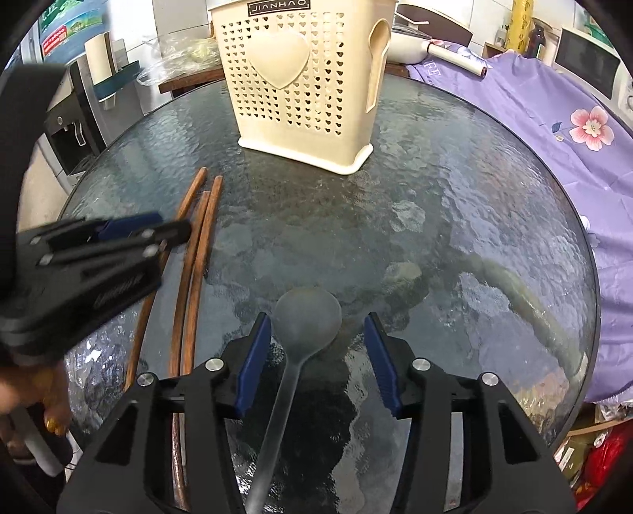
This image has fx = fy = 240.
- Is the camera more than 0.23 m away from the surface at (x=406, y=336)?
= No.
- Distance of the surface at (x=298, y=237) from the lens (m)?
= 0.166
- At which pixel can you see the grey matte spoon, and how far away, in m? Don't guess: give skip if it isn't shown.
= (x=305, y=316), 0.134 m
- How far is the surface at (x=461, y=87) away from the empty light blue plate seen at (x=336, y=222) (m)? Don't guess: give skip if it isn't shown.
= skip
